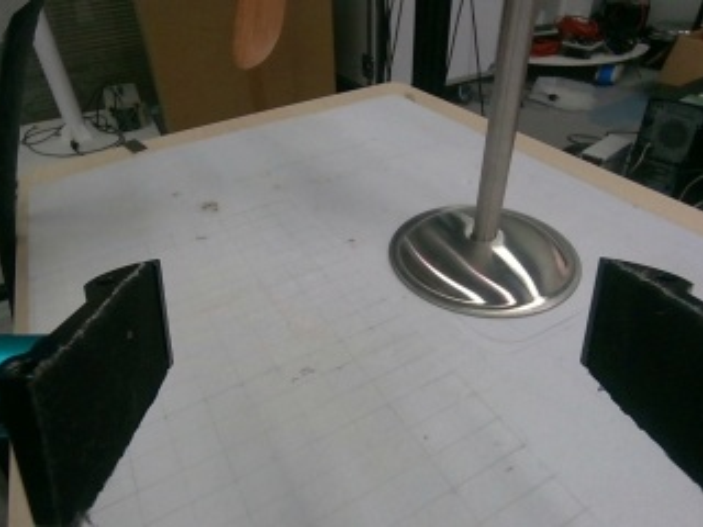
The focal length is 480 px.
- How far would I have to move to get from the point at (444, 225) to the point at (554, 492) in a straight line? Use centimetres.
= 23.2
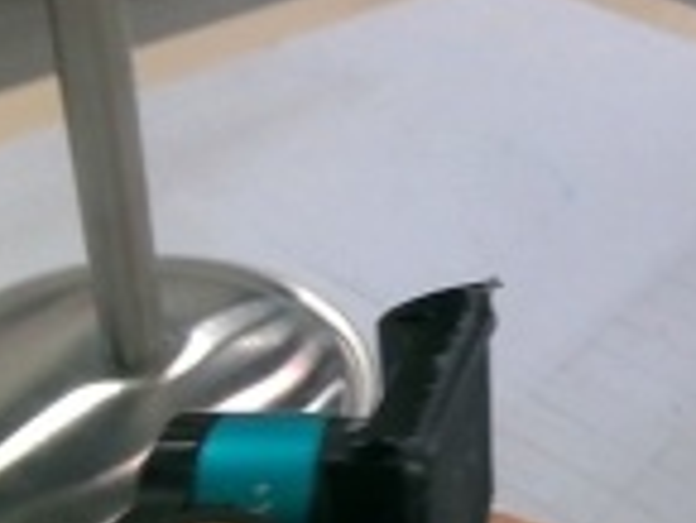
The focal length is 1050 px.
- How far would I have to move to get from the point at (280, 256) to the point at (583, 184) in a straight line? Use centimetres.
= 14.6
